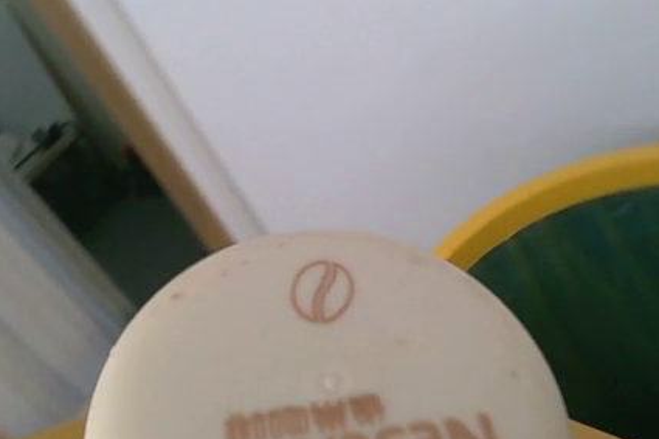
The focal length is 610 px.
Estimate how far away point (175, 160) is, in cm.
79.5
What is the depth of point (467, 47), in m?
0.539
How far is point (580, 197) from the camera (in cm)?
34.0
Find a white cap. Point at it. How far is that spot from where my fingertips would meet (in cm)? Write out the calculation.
Where the fingertips would meet: at (320, 413), depth ≈ 9.4 cm
White cap: at (324, 399), depth ≈ 5.8 cm
Forward = object depth − fingertip depth = 5.8 − 9.4 = -3.6 cm
Right of the fingertips ≈ 0.0 cm
Down from the fingertips ≈ -1.4 cm
Distance = √(forward² + right² + down²) = √((-3.6)² + 0.0² + (-1.4)²) = 3.9 cm
